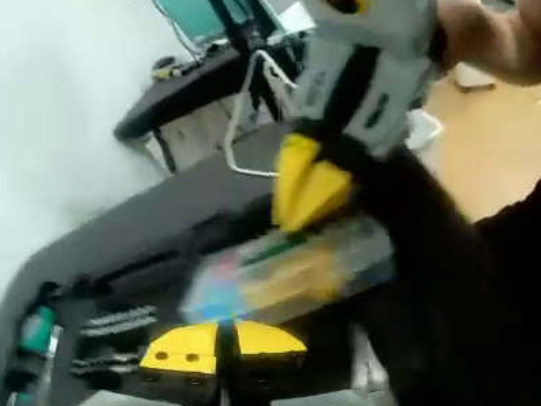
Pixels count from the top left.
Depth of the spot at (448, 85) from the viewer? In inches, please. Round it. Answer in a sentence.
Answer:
The spot at (448, 85) appears at a camera distance of 60 in.
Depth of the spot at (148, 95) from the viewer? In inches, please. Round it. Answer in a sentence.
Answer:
The spot at (148, 95) appears at a camera distance of 46 in.
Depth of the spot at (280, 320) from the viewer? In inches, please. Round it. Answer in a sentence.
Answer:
The spot at (280, 320) appears at a camera distance of 6 in.
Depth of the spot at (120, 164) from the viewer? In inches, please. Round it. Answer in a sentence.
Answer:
The spot at (120, 164) appears at a camera distance of 38 in.
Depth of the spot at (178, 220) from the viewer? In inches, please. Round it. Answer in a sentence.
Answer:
The spot at (178, 220) appears at a camera distance of 12 in.
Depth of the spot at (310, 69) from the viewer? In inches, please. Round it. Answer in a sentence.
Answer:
The spot at (310, 69) appears at a camera distance of 7 in.
